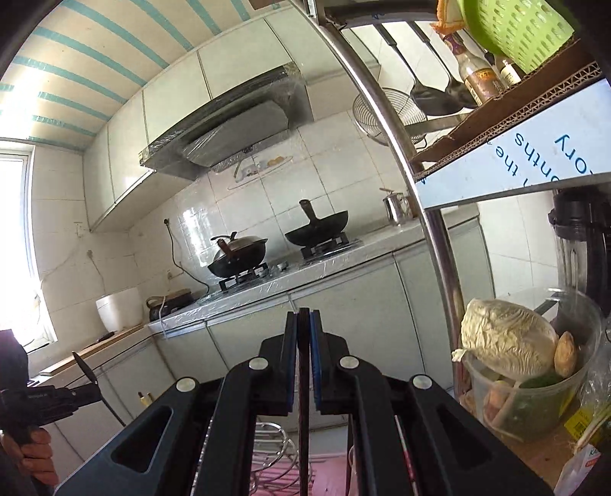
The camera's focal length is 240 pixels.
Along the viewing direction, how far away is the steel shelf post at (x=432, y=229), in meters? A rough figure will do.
I'd estimate 0.30 m.
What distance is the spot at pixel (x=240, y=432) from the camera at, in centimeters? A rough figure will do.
Depth: 5 cm.
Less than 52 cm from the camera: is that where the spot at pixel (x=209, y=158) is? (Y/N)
N
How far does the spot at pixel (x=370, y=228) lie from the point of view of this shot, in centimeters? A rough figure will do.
Around 129 cm.
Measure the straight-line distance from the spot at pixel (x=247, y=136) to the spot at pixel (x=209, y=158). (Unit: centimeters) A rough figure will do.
~26 cm
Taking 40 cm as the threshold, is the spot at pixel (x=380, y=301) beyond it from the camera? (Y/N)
Y
